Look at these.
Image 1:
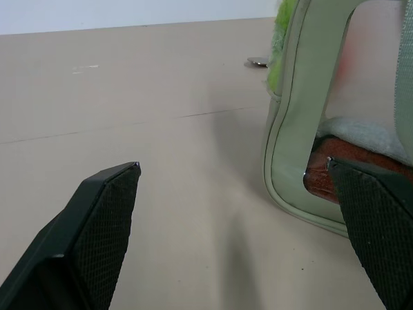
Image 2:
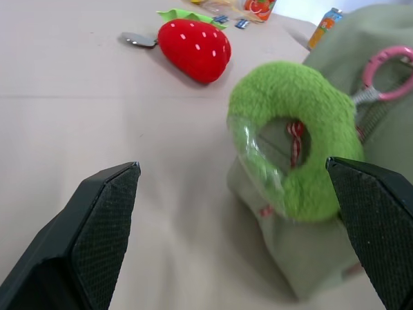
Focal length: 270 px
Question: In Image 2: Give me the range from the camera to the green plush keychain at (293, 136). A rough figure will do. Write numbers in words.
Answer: One hundred thirty-nine millimetres

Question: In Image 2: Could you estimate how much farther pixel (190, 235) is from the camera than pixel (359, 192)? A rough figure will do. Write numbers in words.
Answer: Ninety-eight millimetres

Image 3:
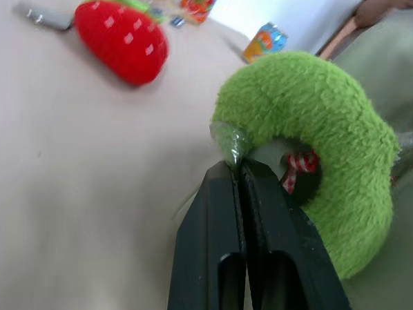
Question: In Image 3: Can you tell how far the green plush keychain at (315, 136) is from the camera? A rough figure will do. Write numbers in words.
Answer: Ninety millimetres

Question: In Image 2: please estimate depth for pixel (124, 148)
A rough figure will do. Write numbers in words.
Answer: Two hundred twelve millimetres

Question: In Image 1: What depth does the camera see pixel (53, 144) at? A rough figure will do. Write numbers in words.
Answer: Two hundred forty-five millimetres

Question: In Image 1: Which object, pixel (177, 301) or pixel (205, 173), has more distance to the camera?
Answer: Pixel (205, 173)

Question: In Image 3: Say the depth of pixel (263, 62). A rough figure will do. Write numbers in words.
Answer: Ninety-three millimetres

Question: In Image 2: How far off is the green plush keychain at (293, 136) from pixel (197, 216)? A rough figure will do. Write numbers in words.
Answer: Ninety millimetres

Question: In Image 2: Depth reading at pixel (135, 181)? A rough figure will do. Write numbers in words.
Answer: One hundred one millimetres

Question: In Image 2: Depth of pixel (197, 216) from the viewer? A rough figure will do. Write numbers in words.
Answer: One hundred ninety millimetres

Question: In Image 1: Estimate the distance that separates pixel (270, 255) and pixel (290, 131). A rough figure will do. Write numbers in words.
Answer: Seventy-four millimetres

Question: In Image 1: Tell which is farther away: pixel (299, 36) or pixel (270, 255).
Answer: Pixel (270, 255)

